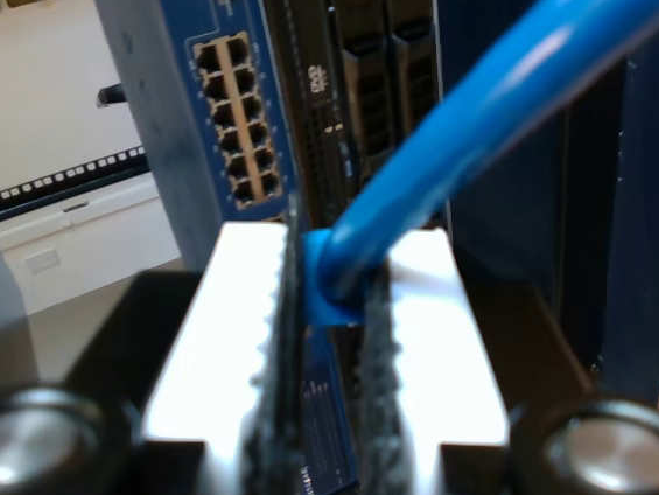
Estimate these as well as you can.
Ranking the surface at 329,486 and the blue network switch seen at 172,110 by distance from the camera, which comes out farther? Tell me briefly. Farther: the surface at 329,486
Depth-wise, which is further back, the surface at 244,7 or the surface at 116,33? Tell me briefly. The surface at 116,33, by depth.
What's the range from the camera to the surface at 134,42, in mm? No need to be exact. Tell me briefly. Around 399 mm.
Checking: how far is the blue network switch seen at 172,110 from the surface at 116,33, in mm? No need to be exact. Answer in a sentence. It comes to 110 mm.
